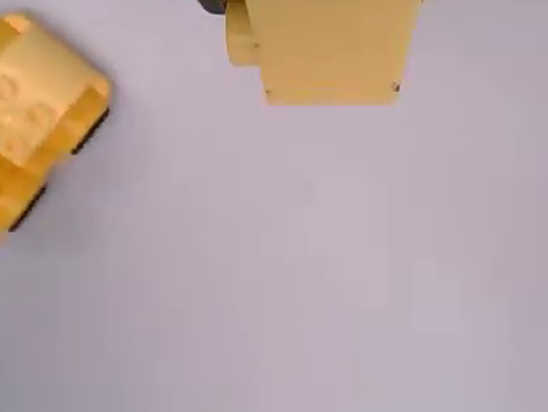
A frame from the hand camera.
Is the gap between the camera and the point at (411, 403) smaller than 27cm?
No.
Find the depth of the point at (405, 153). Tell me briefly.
32.3cm, roughly.
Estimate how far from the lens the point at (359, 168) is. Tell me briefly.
Somewhere near 32.2cm.
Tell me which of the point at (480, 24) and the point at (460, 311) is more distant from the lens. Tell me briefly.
It's the point at (460, 311).
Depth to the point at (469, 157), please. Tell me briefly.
About 33.0cm from the camera.
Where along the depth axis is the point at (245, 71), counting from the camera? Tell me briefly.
Close to 29.7cm.
